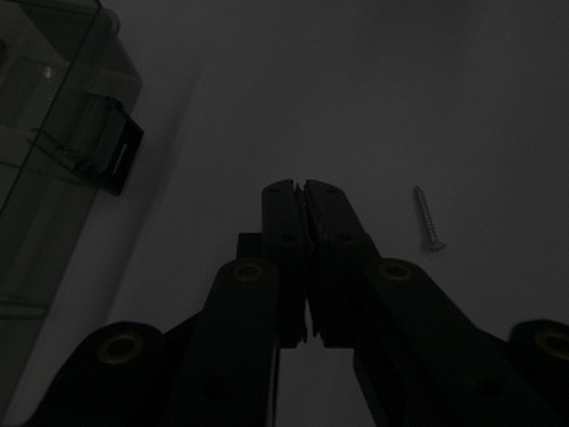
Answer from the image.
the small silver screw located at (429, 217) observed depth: 13.9 cm
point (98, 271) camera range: 13.8 cm
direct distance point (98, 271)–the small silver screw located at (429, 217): 12.1 cm
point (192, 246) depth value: 14.0 cm
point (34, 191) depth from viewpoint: 10.9 cm
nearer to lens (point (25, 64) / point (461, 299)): point (461, 299)
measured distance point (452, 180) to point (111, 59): 12.9 cm
